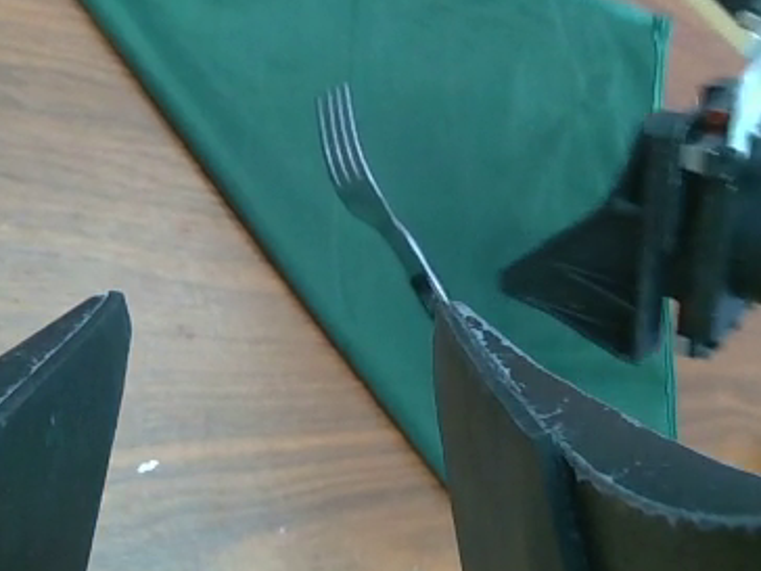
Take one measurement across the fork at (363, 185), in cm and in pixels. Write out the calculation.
True size ≈ 10.9 cm
Opposite edges: (322, 97), (417, 298)
Apparent size = sqrt((417 - 322)^2 + (298 - 97)^2) = 222 px
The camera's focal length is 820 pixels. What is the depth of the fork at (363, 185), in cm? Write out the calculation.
Depth = focal length * true size / apparent size = 820 * 10.9 / 222 = 40.3 cm
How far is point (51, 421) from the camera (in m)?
0.108
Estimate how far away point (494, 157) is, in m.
0.453
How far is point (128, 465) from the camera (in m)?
0.316
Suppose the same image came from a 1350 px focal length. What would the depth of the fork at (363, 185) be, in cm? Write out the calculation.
Depth = focal length * true size / apparent size = 1350 * 10.9 / 222 = 66.3 cm
